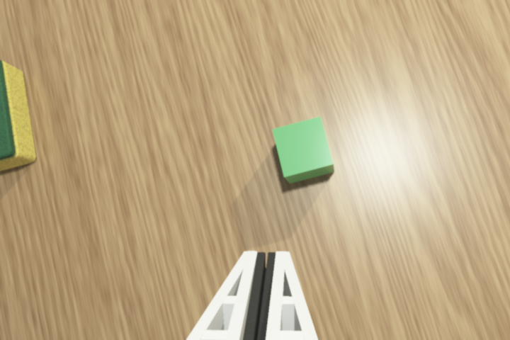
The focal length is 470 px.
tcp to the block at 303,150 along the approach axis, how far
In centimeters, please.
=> 14.1 centimeters
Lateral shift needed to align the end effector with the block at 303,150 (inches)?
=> right: 0.4 inches
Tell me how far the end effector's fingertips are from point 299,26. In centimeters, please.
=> 22.1 centimeters
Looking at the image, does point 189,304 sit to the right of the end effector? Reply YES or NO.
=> NO
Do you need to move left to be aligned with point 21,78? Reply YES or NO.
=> YES
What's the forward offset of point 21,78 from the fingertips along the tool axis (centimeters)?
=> 20.8 centimeters
